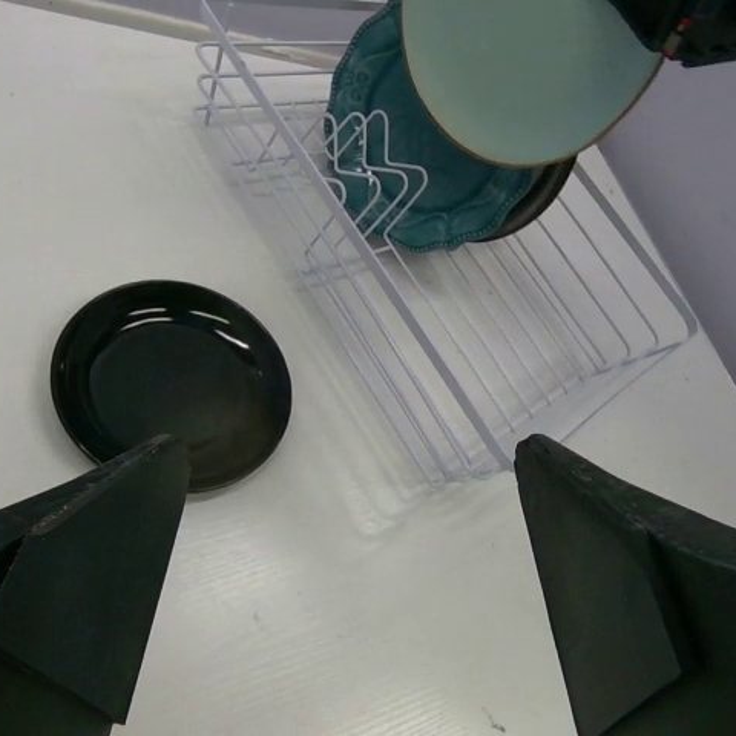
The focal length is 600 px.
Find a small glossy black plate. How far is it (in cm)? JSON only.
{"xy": [172, 384], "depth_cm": 39.2}
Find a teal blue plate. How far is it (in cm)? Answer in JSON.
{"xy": [410, 177], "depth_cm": 49.8}
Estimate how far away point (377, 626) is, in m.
0.39
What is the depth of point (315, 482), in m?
0.42
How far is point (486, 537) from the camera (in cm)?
46.5
